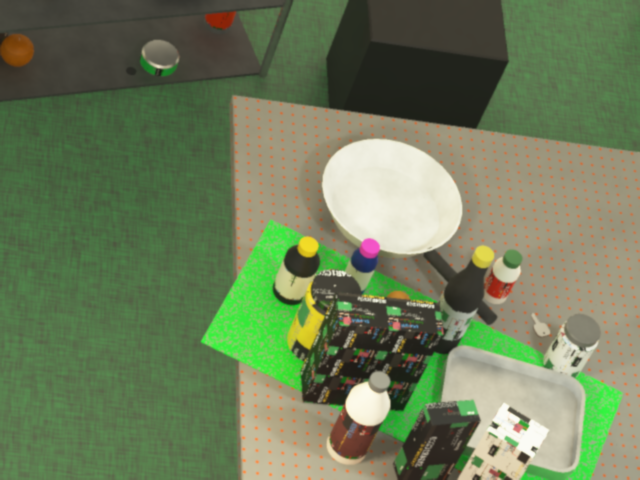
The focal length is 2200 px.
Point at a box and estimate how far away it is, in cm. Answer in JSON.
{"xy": [437, 440], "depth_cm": 324.9}
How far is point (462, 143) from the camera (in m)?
3.81
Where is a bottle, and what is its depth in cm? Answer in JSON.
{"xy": [297, 271], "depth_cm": 342.4}
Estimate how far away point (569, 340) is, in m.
3.47
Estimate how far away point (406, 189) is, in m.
3.70
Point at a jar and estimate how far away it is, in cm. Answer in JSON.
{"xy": [573, 345], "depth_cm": 346.9}
